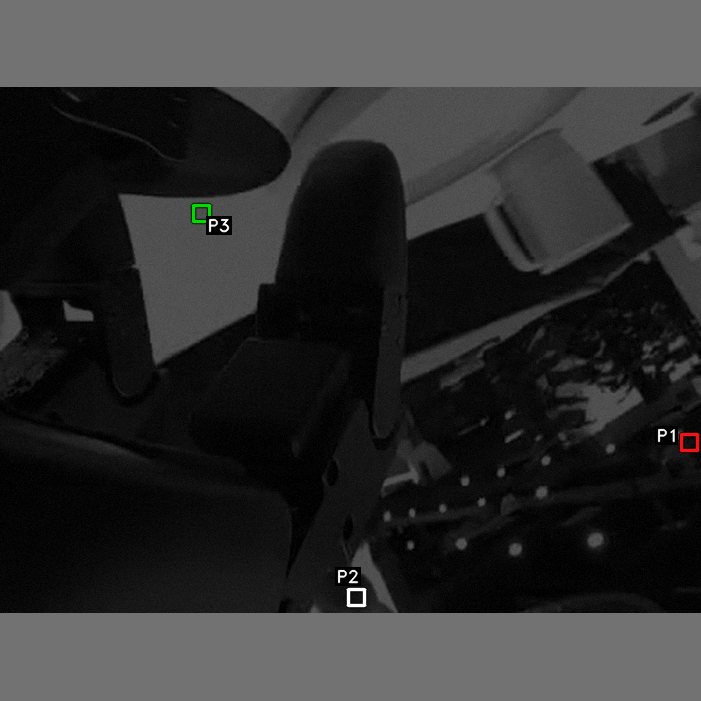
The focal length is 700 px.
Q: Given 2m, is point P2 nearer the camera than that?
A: yes
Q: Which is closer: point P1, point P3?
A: point P3
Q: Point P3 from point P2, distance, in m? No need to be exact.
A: 1.3
